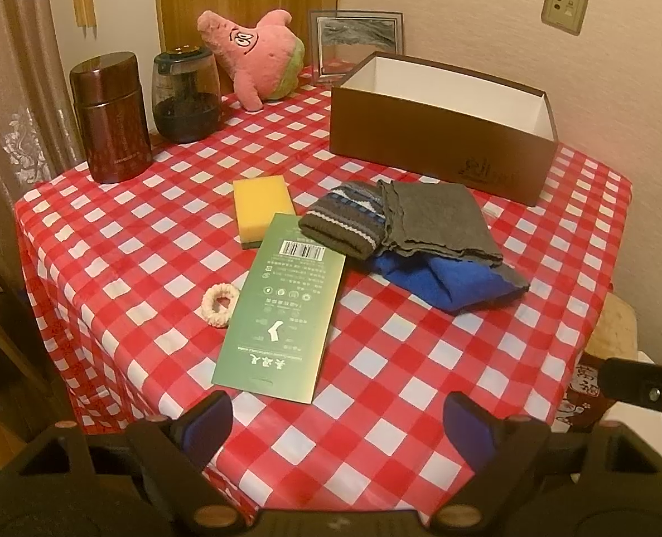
Relative to the camera, the blue cloth seen at (455, 283) sits at a depth of 0.406 m.
Of pixel (100, 309) and the dark red canister seen at (111, 116), nearest the camera position is pixel (100, 309).
distance from the green sock package seen at (280, 306) to the red checked tablecloth seen at (138, 255) is roughly 0.209 m
